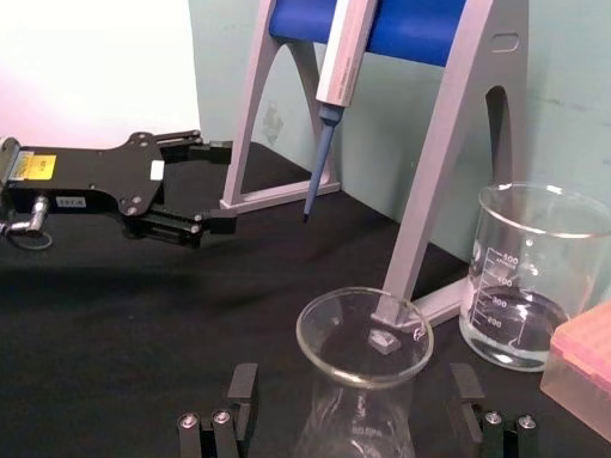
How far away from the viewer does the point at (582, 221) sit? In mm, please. 328 mm
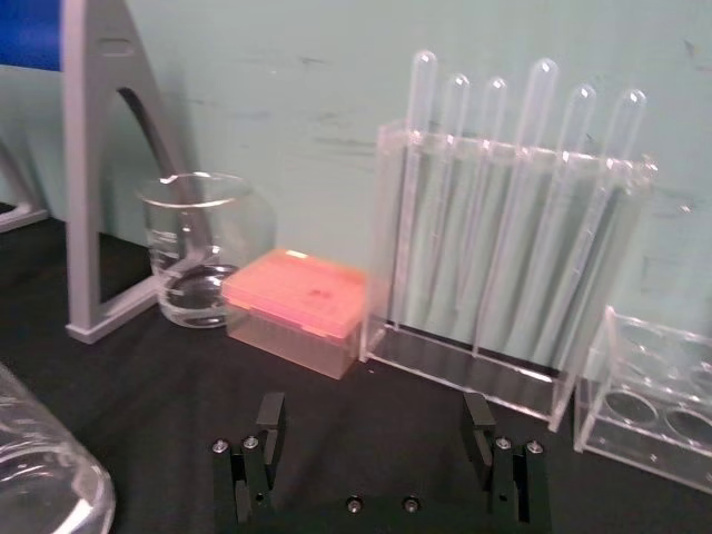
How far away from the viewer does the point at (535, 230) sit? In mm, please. 319 mm
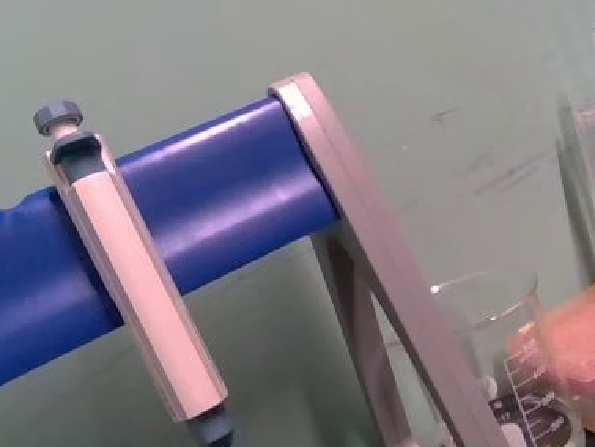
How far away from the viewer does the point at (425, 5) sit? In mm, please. 499 mm
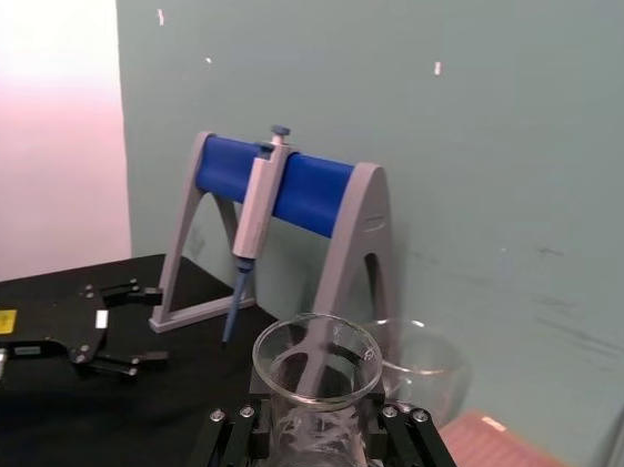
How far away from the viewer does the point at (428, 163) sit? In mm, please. 436 mm
